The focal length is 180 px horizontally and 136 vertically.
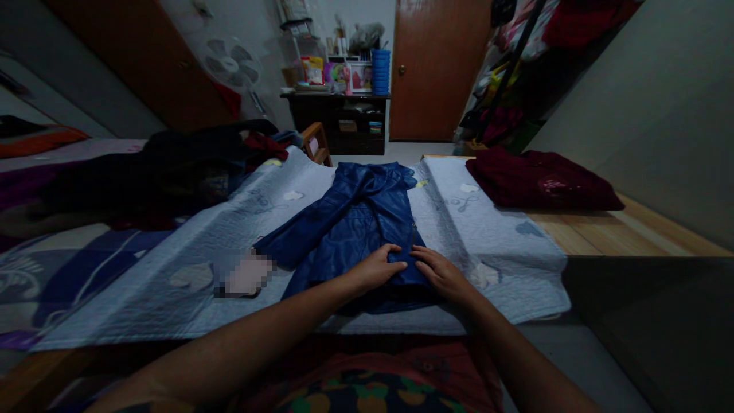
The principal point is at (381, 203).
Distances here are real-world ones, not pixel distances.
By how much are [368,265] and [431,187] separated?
1.420 ft

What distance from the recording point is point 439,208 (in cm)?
53.1

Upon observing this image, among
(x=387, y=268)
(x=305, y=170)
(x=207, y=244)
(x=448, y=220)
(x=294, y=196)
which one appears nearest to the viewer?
(x=387, y=268)

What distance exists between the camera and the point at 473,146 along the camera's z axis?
111.3 cm

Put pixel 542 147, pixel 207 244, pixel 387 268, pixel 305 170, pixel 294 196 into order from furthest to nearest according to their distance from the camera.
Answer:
pixel 542 147 → pixel 305 170 → pixel 294 196 → pixel 207 244 → pixel 387 268

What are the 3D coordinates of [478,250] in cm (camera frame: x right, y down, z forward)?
(20.9, 13.5, 38.6)

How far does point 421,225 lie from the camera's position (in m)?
0.514

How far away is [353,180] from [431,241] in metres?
0.303

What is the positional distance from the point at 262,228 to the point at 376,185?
37.0 centimetres

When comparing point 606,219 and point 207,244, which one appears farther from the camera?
point 606,219

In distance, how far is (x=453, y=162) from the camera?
72.9 centimetres

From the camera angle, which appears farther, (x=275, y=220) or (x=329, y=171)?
(x=329, y=171)

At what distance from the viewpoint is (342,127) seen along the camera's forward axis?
177.0cm

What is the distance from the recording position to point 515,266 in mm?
391

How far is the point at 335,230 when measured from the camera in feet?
1.467

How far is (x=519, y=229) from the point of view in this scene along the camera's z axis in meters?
0.441

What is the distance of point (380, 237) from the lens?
44.4 centimetres

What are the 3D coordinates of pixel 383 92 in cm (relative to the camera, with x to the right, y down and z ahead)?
(1.2, -123.4, 147.8)

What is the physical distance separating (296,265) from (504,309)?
42.3 centimetres

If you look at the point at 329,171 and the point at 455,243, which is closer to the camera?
the point at 455,243

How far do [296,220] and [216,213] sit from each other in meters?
0.157

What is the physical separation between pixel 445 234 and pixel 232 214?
0.510 m

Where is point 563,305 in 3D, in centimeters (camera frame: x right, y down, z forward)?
(35.4, 26.3, 34.6)
